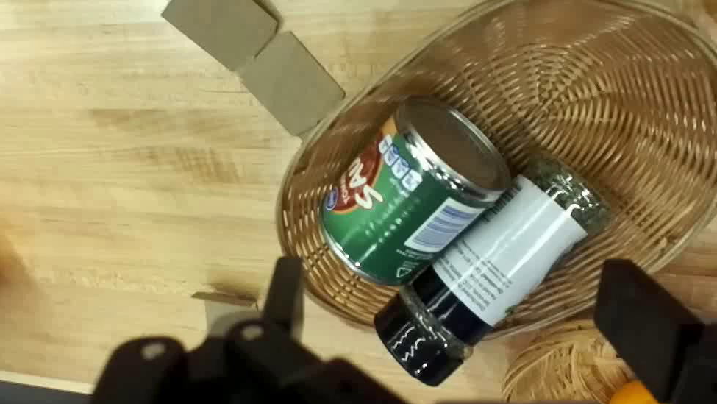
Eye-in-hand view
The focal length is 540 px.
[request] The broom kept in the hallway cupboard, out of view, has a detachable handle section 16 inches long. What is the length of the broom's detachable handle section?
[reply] The broom's detachable handle section is 16 inches long.
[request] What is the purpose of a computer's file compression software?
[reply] File compression software reduces the storage space that files occupy.
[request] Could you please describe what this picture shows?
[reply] The picture shows a wicker basket holding a can and a bottle on a wooden surface, with dark gripper parts visible along the lower edge.
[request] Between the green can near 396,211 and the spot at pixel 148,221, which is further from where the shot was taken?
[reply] the spot at pixel 148,221
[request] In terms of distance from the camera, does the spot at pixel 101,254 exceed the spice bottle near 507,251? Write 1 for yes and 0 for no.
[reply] 1
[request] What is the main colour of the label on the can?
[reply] Predominantly green.
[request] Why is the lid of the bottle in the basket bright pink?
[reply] The lid of the bottle is black, not bright pink.
